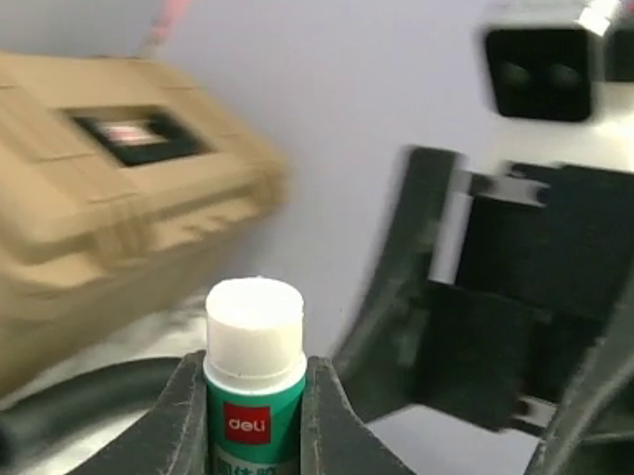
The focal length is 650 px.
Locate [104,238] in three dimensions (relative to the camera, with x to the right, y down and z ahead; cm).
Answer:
(-14.6, 0.1, 44.0)

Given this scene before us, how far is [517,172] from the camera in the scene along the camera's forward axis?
24.9 centimetres

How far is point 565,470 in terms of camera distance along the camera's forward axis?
16.7 cm

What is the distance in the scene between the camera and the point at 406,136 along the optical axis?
766mm

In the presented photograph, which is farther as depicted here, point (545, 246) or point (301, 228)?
point (301, 228)

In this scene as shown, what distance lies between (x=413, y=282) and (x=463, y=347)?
0.121 ft

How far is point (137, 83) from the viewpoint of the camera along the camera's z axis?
0.674m

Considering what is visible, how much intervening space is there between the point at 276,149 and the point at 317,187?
81mm

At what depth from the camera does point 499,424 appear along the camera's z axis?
23.8 cm

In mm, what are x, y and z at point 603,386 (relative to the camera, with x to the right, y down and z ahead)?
(78, 41, 176)

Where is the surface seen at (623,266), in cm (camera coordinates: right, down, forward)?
(10.2, 1.0, 21.8)

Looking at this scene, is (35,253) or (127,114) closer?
(35,253)

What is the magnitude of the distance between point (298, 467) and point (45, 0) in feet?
2.159

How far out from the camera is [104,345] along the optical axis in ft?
2.167

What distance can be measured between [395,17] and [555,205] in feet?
1.848

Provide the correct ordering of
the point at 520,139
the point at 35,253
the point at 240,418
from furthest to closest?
the point at 35,253 > the point at 520,139 > the point at 240,418

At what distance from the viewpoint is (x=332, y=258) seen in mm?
829

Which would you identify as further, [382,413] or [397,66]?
[397,66]

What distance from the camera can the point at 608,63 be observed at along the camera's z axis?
0.227 metres

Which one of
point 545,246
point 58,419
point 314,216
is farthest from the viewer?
point 314,216

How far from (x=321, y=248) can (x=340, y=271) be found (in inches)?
1.53

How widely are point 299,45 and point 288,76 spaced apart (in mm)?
39

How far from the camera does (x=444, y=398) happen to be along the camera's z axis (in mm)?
251
